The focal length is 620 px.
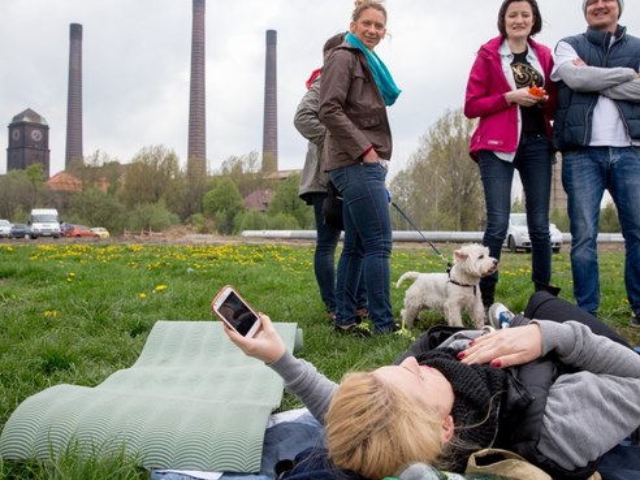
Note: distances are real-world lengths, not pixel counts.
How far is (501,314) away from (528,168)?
1.79 meters

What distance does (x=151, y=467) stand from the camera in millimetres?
2224

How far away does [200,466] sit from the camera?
7.33 ft

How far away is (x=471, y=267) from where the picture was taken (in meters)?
4.60

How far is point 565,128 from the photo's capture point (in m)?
4.84

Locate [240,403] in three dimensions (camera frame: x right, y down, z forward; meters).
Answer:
(-0.37, 0.75, 2.81)

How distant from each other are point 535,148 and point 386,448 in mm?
3670

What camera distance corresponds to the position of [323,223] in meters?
5.04

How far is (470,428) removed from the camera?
2.00 meters

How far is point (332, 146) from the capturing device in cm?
442

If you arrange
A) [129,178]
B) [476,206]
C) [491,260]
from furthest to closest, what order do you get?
[129,178] > [476,206] > [491,260]

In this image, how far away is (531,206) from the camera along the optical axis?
16.0 ft

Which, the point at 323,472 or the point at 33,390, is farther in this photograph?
the point at 33,390

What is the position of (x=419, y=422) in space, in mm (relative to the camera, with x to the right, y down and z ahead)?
(287, 526, 1792)

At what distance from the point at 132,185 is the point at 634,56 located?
49557 mm

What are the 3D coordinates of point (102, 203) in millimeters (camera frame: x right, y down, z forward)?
(-14397, -2406, 40496)

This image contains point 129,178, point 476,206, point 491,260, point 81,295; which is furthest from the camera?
point 129,178

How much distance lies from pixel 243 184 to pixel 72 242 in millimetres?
43253

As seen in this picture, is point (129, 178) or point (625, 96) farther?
point (129, 178)

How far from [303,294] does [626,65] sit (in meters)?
3.67

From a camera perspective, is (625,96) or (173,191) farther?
(173,191)

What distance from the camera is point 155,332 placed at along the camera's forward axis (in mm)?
3944

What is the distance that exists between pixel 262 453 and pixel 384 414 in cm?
83
